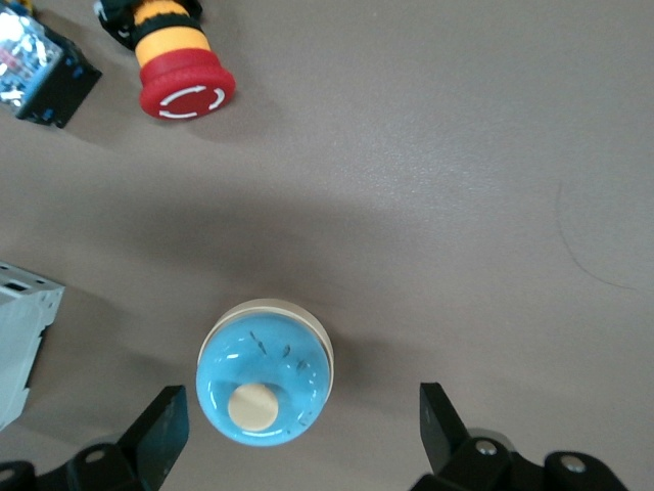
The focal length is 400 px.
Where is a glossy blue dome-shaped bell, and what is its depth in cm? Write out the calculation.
Location: (264, 378)
Edge pixels: (264, 300), (264, 445)
Size in pixels = 445 - 300 = 145 px
Actual size: about 6.1 cm
Distance from the camera = focal length * actual size / size in pixels = 400 * 6.1 / 145 = 16.8 cm
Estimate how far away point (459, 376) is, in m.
0.196
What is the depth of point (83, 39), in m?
0.173
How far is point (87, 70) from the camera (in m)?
0.166
